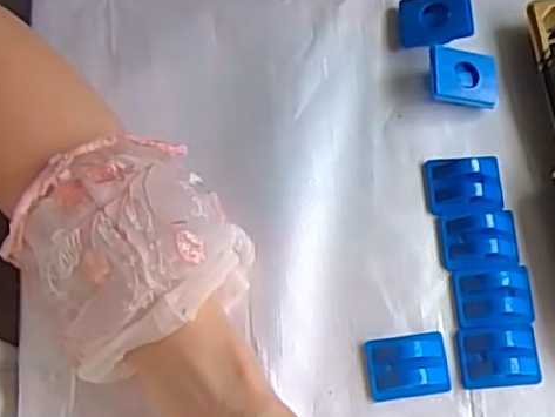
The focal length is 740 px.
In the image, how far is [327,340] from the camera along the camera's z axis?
40.5 cm

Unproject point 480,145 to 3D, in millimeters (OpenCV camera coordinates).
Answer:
(123, -38, 442)

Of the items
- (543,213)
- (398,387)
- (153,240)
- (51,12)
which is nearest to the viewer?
(153,240)

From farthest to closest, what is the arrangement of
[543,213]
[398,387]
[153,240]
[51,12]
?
[51,12], [543,213], [398,387], [153,240]

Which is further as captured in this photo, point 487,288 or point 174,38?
point 174,38

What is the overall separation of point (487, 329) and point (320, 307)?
3.70 inches

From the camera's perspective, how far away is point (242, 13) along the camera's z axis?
1.546 feet

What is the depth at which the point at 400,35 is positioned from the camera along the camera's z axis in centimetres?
46.9

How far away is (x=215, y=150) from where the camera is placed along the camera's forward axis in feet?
1.430

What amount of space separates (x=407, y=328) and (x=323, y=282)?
0.178 ft

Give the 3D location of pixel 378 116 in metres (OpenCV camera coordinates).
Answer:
(0.062, -0.056, 0.452)

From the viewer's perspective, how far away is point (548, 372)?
39.8 centimetres

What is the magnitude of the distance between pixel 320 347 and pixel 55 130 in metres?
0.179

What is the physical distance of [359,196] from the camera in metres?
0.432

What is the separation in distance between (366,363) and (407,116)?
6.07 inches

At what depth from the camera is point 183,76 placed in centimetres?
45.2

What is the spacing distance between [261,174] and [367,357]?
4.80 inches

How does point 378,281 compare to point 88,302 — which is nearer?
point 88,302

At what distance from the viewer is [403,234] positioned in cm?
42.6

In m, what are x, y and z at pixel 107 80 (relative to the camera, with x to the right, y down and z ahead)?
(-0.100, -0.075, 0.451)

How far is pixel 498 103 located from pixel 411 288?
0.128 m

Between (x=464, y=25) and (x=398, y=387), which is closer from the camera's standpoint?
(x=398, y=387)

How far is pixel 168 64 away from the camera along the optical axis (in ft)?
1.496
